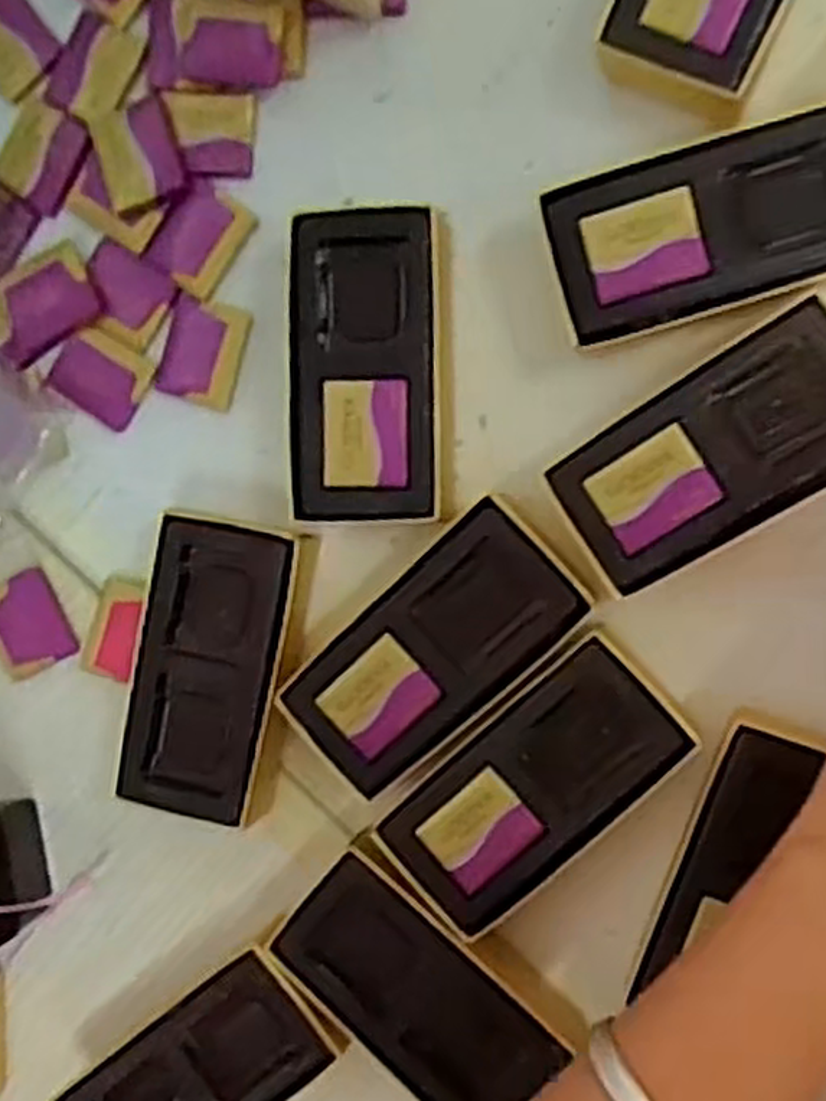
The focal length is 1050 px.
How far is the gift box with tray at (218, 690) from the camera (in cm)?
40.7
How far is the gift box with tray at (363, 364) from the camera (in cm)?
39.5
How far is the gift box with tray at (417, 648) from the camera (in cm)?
39.8
